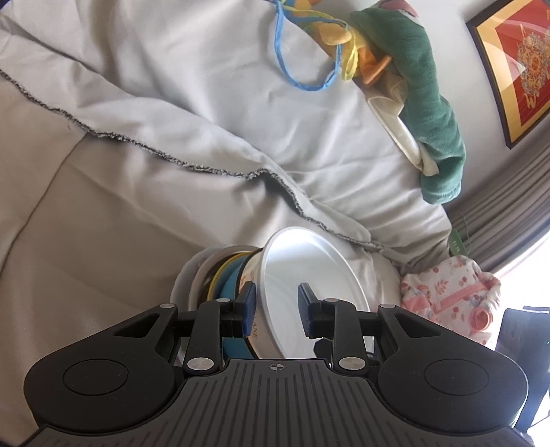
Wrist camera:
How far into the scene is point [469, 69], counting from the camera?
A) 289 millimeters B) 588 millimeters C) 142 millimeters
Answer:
B
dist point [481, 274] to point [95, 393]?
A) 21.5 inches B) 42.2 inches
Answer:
B
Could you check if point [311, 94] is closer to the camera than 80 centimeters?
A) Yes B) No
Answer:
A
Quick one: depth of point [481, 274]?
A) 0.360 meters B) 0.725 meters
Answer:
B
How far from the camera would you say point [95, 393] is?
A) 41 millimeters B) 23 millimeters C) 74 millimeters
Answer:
A
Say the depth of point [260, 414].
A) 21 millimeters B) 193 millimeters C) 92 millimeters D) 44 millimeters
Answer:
D
